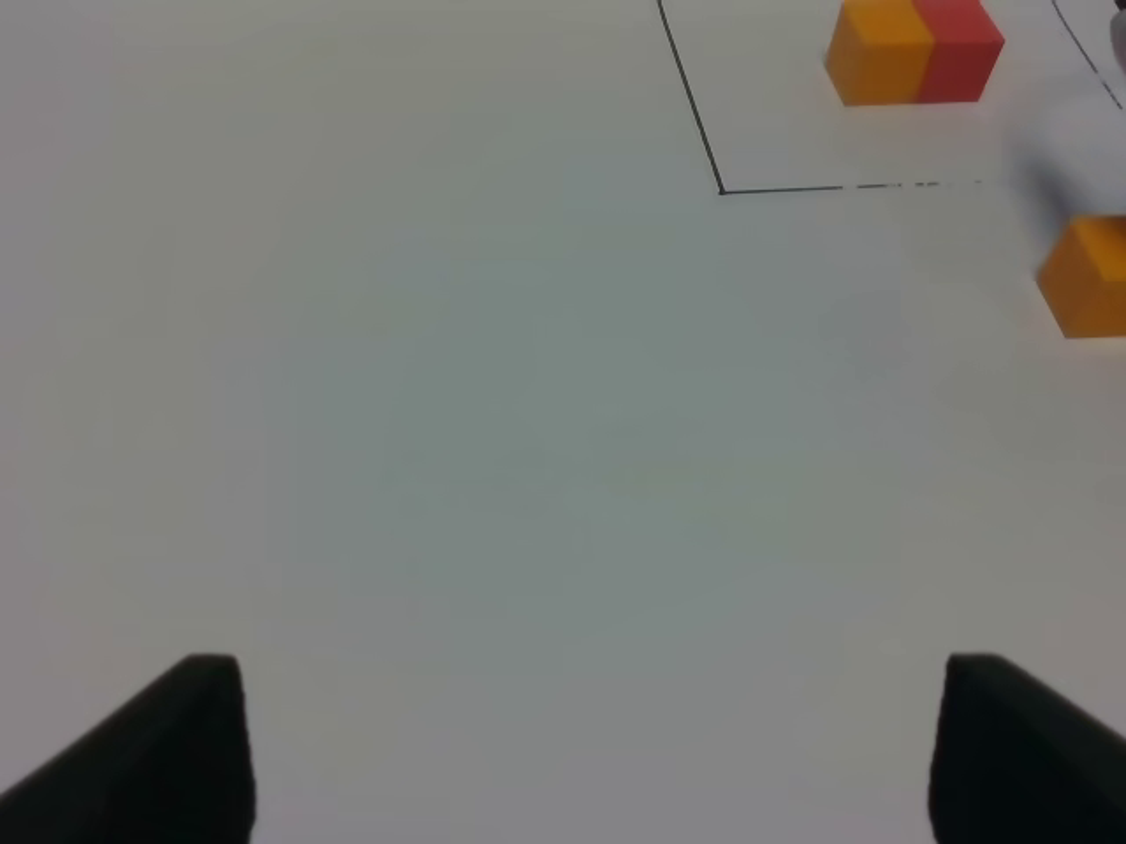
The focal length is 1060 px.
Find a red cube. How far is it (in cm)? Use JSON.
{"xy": [968, 36], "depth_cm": 56.0}
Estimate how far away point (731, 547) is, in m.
0.386
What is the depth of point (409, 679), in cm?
34.3
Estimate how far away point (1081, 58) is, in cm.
62.2
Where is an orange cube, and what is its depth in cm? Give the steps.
Position in the image: (882, 48)
Edge pixels: (829, 52), (931, 52)
Apparent size = 931 - 829 = 102 px
Actual size ≈ 5.4 cm
Depth = focal length * actual size / apparent size = 1060 * 5.4 / 102 = 56.1 cm
